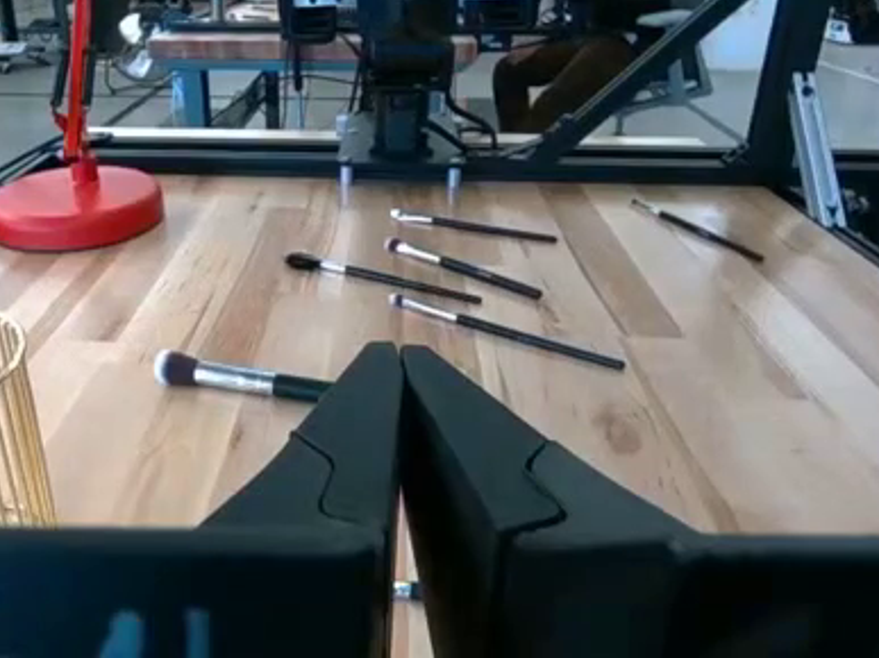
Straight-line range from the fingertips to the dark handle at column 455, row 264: 45 cm.
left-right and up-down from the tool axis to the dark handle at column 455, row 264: Right 7 cm, down 14 cm.
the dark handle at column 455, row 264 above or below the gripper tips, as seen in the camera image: Above.
